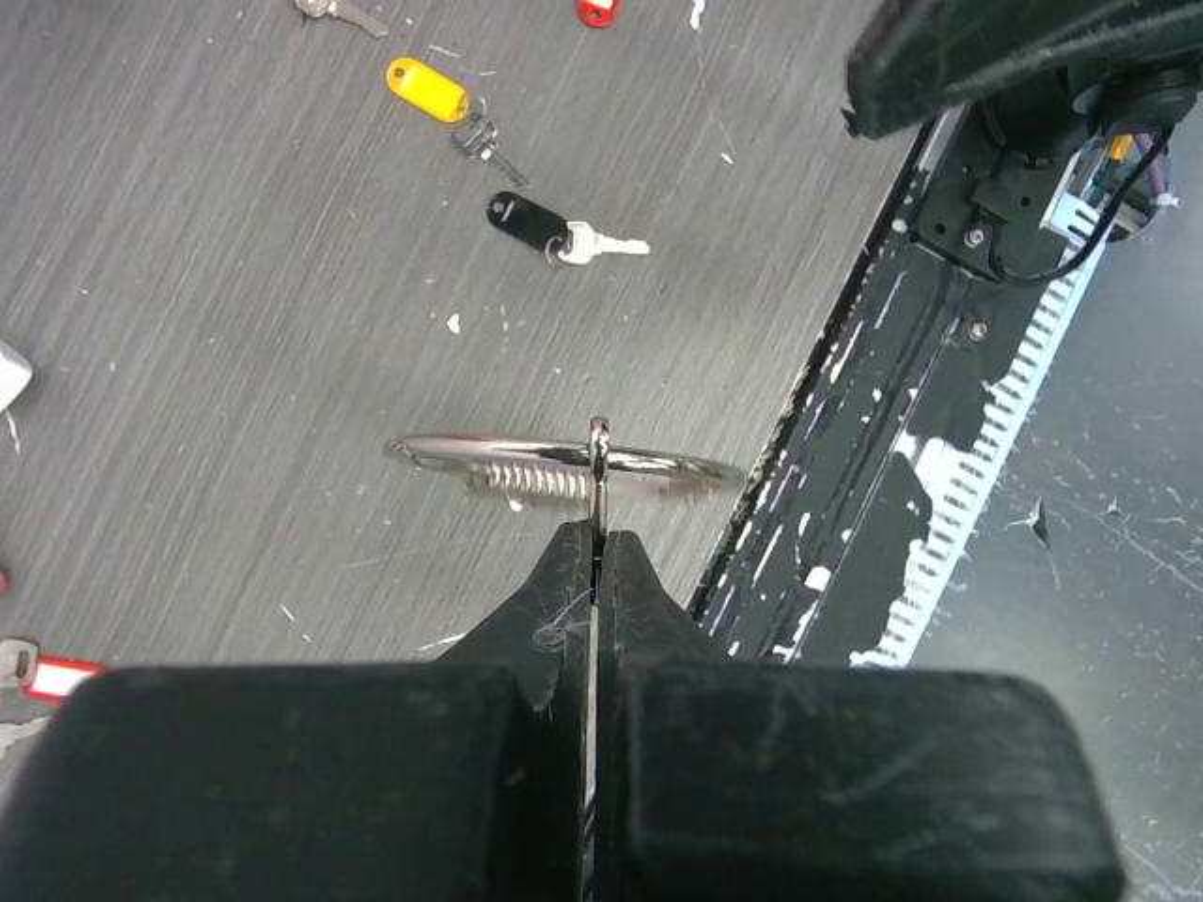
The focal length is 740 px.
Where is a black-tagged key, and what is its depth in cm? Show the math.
Pixel: (519, 217)
Endpoints: (493, 200), (566, 246)
Apparent span = sqrt((566 - 493)^2 + (246 - 200)^2) = 86 px
Real span: about 4.9 cm
Distance from the camera = focal length * real span / apparent span = 740 * 4.9 / 86 = 42.2 cm
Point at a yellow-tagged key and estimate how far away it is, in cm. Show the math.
Pixel: (416, 83)
Endpoints: (390, 68), (466, 112)
Apparent span = sqrt((466 - 390)^2 + (112 - 68)^2) = 88 px
Real span: about 4.9 cm
Distance from the camera = focal length * real span / apparent span = 740 * 4.9 / 88 = 41.2 cm
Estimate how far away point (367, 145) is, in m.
0.407
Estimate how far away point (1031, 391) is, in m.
0.445
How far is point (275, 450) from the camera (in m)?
0.403
